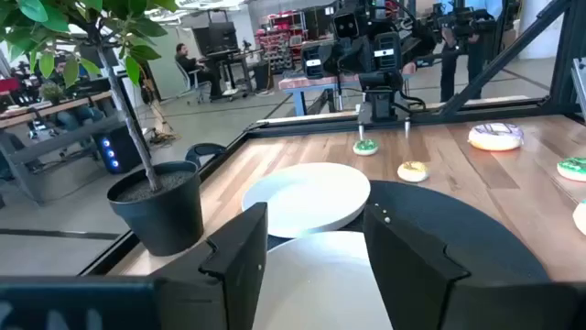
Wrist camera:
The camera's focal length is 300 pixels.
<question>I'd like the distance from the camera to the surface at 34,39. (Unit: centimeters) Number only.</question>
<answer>29.1</answer>
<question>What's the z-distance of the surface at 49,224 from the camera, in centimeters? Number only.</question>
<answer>252.8</answer>
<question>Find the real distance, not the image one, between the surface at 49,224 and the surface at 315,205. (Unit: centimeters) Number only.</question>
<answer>301.8</answer>
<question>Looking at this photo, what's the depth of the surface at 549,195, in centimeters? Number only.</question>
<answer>38.8</answer>
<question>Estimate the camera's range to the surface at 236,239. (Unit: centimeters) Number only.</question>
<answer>7.4</answer>
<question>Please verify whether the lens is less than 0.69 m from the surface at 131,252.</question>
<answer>yes</answer>
